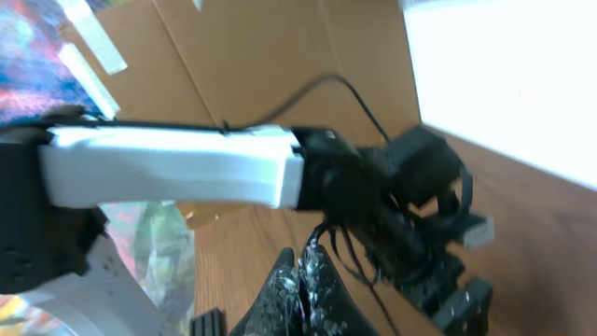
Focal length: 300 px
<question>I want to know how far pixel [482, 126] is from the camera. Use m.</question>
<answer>About 0.761 metres from the camera.</answer>
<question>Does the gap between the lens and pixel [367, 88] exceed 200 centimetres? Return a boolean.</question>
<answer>False</answer>
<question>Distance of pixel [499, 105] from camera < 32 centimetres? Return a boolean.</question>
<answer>False</answer>
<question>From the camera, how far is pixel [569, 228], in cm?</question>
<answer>Close to 51.3 centimetres.</answer>
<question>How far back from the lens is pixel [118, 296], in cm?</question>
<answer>It's roughly 28.0 centimetres from the lens.</answer>
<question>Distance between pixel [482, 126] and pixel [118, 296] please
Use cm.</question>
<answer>Estimated: 83.0 centimetres.</answer>
